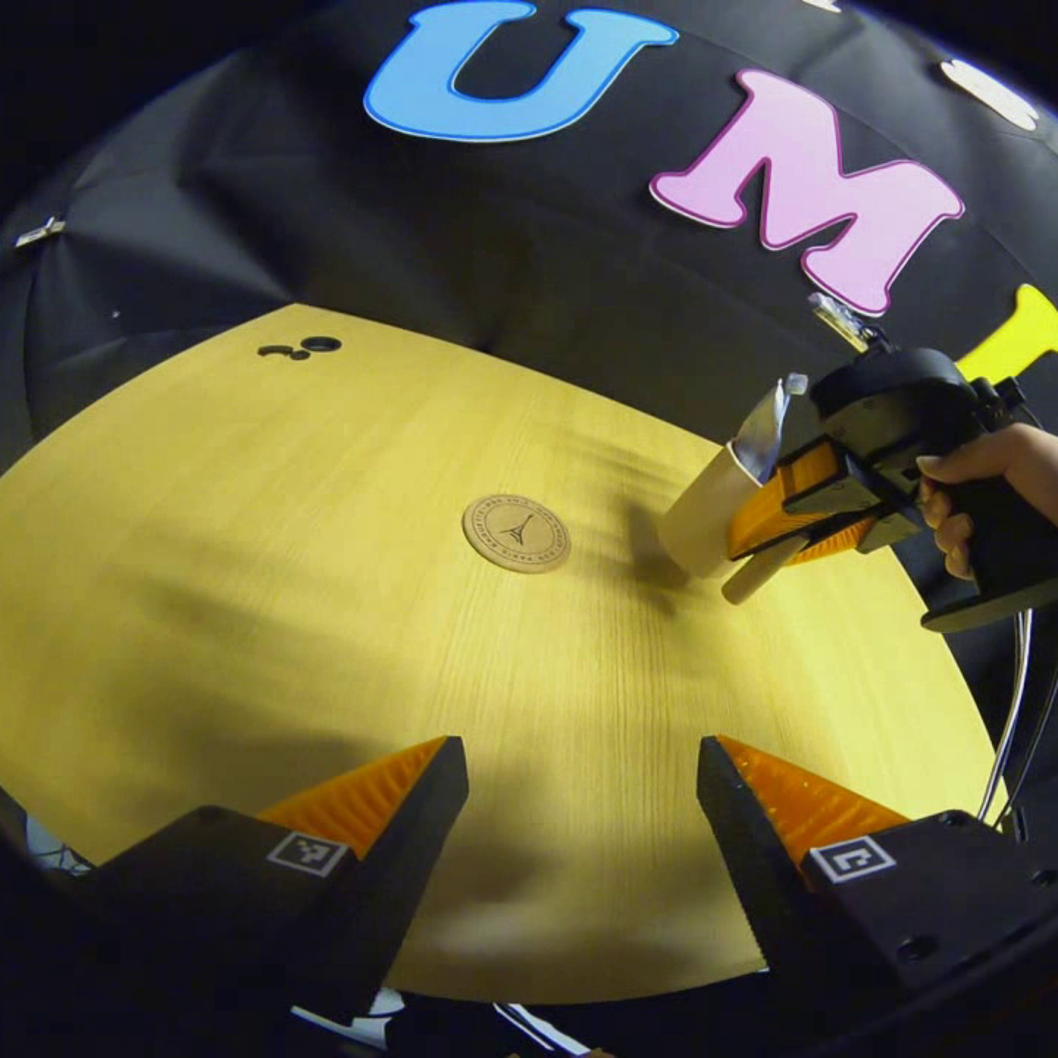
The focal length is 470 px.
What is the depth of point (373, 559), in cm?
30.1
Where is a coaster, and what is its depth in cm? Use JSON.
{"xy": [519, 531], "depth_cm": 38.5}
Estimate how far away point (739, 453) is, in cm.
33.5
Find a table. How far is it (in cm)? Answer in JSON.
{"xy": [237, 588], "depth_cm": 23.1}
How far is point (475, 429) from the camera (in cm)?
47.2
